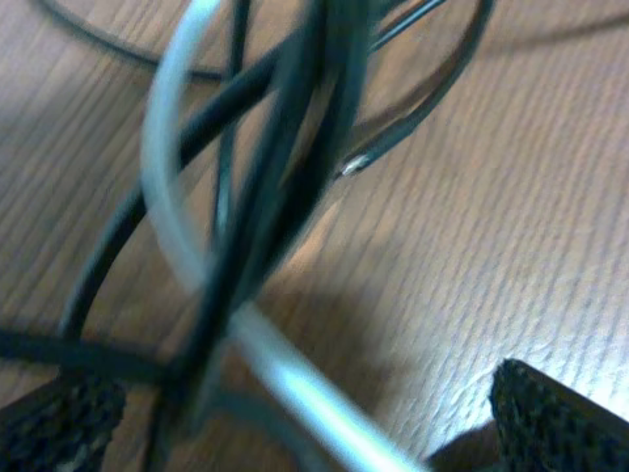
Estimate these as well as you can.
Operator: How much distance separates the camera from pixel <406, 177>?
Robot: approx. 0.153 m
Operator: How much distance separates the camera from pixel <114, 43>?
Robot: approx. 0.172 m
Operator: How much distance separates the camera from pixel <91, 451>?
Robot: approx. 0.085 m
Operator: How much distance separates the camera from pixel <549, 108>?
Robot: approx. 0.157 m
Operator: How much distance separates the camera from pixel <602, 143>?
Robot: approx. 0.153 m
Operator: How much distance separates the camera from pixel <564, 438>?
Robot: approx. 0.072 m
